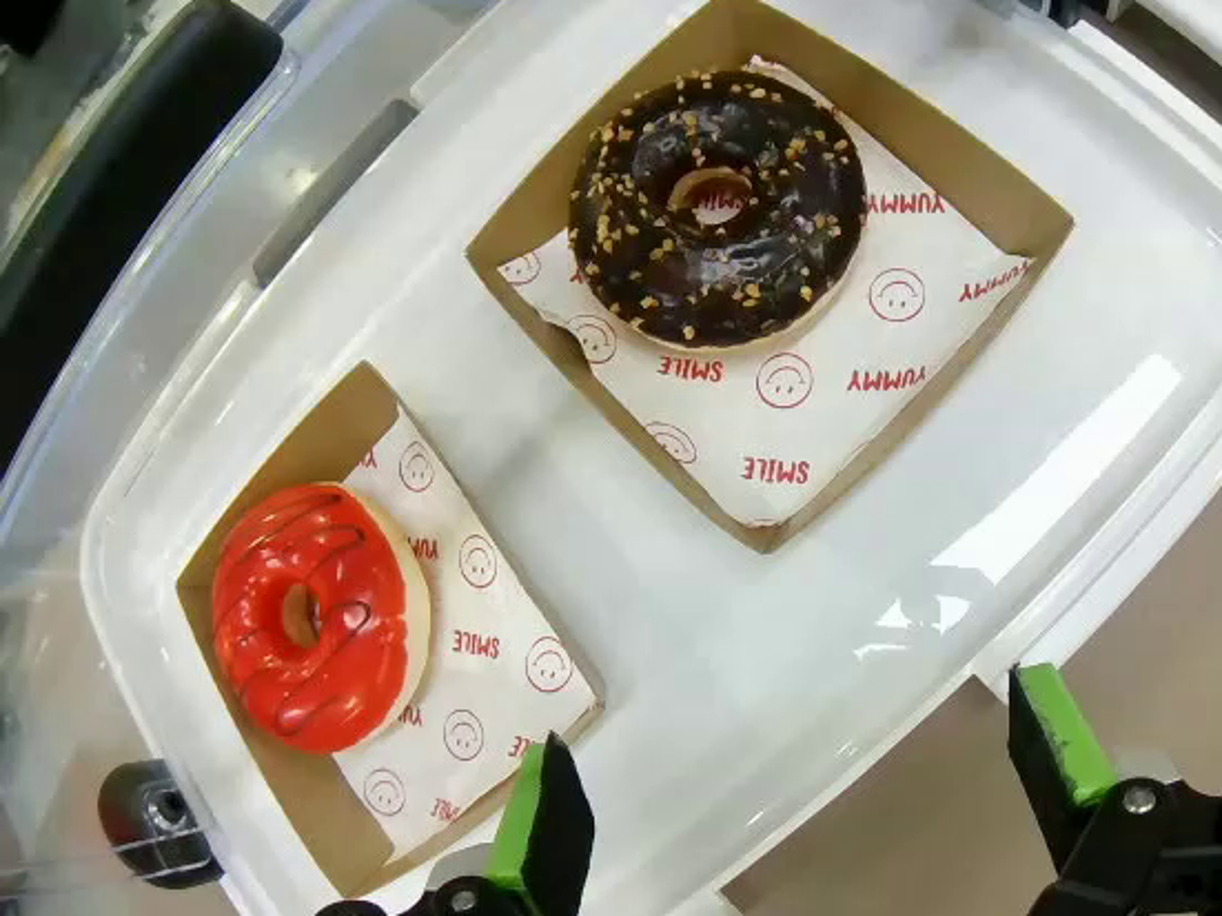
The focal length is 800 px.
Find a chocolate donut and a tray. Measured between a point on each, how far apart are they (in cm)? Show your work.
Chocolate donut: at (732, 282), depth ≈ 22.6 cm
Tray: at (766, 677), depth ≈ 23.3 cm
Offset across the image ≈ 11.6 cm
Depth offset = 23.3 - 22.6 = 0.7 cm
Distance = sqrt(offset across the image^2 + depth offset^2) = sqrt(11.6^2 + 0.7^2) = 11.6 cm
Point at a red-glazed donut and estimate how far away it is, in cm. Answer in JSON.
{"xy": [313, 537], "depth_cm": 23.3}
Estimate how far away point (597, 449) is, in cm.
25.0
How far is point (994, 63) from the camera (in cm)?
25.2
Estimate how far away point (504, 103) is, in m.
0.281
